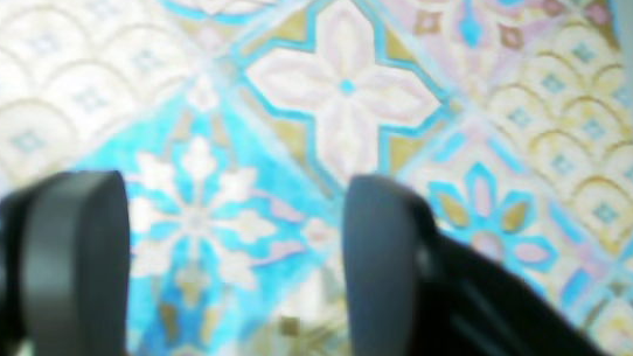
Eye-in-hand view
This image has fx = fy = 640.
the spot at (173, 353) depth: 21.4 centimetres
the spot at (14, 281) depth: 7.9 centimetres
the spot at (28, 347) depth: 8.1 centimetres
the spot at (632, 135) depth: 33.8 centimetres
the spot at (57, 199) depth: 8.6 centimetres
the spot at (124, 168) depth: 23.6 centimetres
